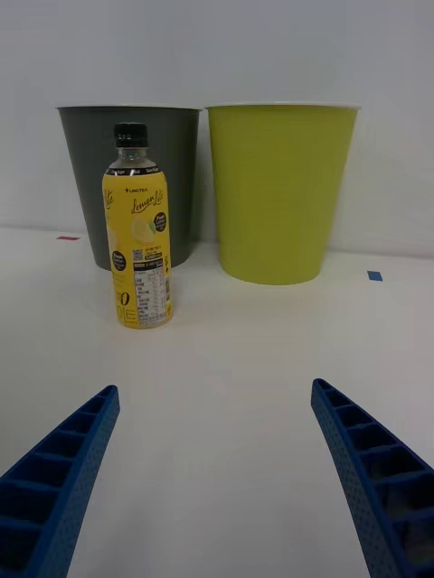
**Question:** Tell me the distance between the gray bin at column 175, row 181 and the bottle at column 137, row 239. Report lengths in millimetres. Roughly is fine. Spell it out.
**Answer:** One hundred eighty-three millimetres.

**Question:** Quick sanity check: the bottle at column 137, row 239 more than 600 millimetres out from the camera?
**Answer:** No.

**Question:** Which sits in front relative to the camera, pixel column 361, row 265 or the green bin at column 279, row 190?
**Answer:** The green bin at column 279, row 190.

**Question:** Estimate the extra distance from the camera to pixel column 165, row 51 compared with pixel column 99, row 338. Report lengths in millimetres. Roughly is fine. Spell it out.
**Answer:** One hundred seventy millimetres.

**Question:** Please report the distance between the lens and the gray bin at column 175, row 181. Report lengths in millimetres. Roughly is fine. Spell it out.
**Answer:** Four hundred ninety-three millimetres.

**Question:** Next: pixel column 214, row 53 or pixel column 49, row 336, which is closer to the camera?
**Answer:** Pixel column 49, row 336.

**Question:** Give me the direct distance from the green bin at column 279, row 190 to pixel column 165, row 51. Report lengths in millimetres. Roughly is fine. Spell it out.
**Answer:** Three hundred ten millimetres.

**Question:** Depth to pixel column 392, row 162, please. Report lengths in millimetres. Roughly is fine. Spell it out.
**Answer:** Five hundred fifty-four millimetres.

